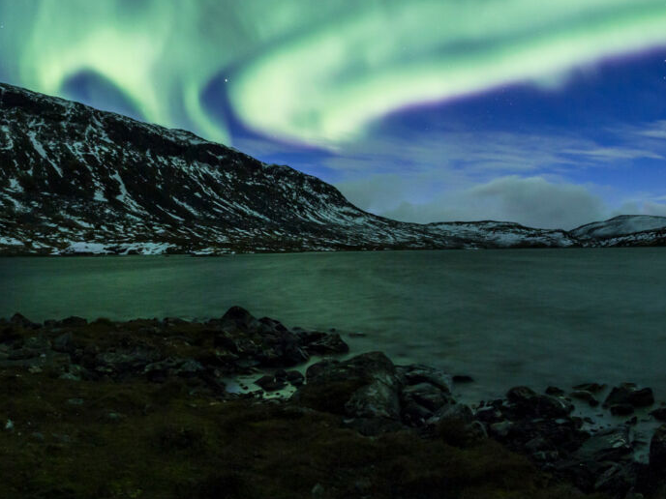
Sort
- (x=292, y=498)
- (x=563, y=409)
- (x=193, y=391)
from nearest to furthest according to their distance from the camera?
(x=292, y=498) → (x=193, y=391) → (x=563, y=409)

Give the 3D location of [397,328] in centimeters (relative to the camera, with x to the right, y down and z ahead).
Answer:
(430, 564, 4538)

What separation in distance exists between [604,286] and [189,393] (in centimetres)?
7196

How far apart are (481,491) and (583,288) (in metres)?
71.0

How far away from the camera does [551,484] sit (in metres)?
14.2

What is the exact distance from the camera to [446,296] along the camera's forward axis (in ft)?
227

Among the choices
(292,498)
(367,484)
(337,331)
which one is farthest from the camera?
(337,331)

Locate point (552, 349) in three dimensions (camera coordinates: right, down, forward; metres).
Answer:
(12.08, 5.67, 37.25)

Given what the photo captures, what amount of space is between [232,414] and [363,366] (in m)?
8.82

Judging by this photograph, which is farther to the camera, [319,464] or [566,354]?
[566,354]

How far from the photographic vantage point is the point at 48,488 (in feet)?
32.6

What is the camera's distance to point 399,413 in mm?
20292

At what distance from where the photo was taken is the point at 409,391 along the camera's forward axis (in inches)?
918

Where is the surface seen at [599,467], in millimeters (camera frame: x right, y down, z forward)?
(6420, 5373, 16480)

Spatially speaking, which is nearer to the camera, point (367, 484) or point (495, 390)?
point (367, 484)

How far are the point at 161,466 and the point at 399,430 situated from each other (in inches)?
289

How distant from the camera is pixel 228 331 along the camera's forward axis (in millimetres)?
36529

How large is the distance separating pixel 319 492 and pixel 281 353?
19380mm

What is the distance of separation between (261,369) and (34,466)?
58.8ft

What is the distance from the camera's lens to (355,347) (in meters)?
36.9

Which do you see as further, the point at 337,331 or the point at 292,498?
the point at 337,331

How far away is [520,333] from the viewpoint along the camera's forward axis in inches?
1702

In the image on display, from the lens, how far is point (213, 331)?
33510mm
